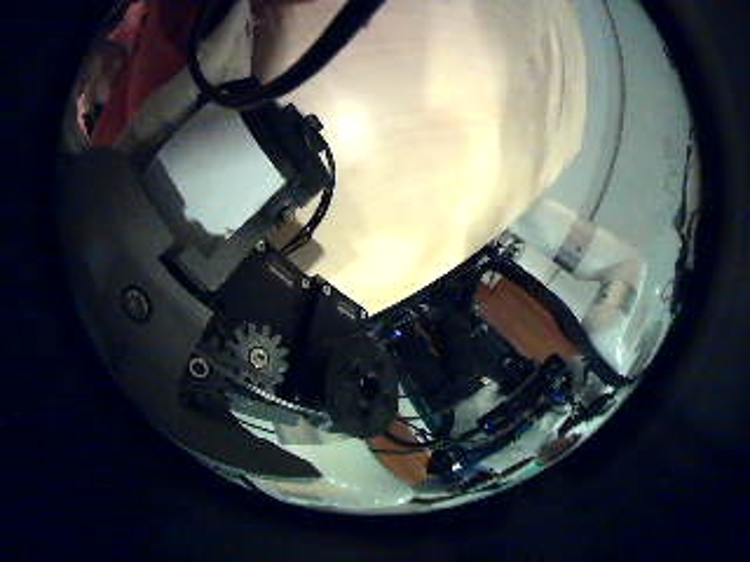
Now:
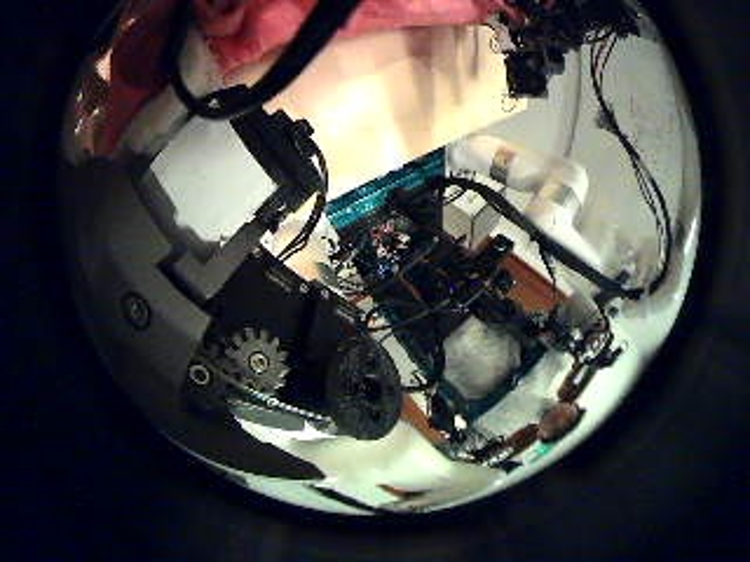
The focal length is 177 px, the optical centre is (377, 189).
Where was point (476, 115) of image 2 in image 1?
[548, 176]
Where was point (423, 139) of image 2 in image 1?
[489, 229]
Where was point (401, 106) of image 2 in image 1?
[476, 191]
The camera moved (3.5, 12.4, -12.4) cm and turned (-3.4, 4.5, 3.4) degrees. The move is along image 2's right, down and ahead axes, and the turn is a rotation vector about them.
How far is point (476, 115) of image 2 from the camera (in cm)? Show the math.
In image 1: (548, 176)
Lens distortion: too large to triangulate
Depth by eye ≈ 37.0 cm
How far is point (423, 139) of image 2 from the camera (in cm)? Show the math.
In image 1: (489, 229)
Lens distortion: too large to triangulate
Depth by eye ≈ 32.3 cm
